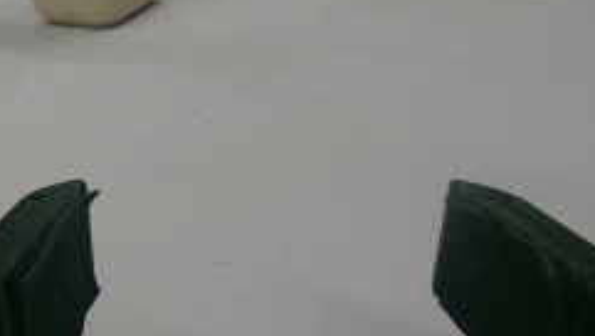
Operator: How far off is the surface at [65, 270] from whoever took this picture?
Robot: 81 millimeters.
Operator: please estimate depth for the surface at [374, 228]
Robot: 200 millimeters.
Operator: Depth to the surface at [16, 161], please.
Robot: 239 millimeters.
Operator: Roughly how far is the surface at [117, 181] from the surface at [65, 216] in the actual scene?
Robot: 149 millimeters.
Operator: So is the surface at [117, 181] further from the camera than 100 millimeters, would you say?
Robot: Yes.
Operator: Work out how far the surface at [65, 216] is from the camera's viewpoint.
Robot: 82 millimeters.
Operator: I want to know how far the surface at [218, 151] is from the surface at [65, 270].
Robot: 163 millimeters.
